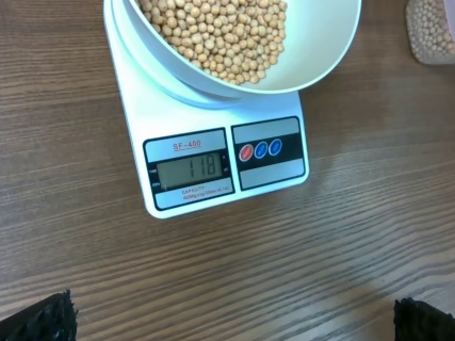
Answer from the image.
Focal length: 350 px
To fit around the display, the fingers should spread 21 mm.
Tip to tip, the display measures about 51 mm.
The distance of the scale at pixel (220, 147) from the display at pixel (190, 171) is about 31 mm.
